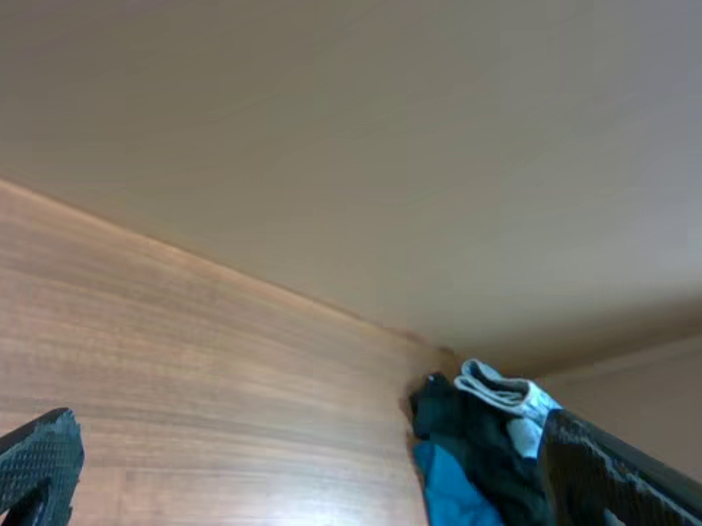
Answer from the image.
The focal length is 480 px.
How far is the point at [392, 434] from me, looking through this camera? About 724mm.
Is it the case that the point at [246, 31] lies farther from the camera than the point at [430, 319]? No.
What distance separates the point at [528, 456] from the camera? About 757mm.
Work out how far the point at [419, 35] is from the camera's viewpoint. About 402mm.
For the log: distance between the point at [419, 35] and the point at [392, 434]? About 554mm.
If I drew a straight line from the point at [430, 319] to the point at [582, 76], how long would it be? About 481mm.
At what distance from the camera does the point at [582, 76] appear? About 451mm.
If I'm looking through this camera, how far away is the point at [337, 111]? About 457mm.
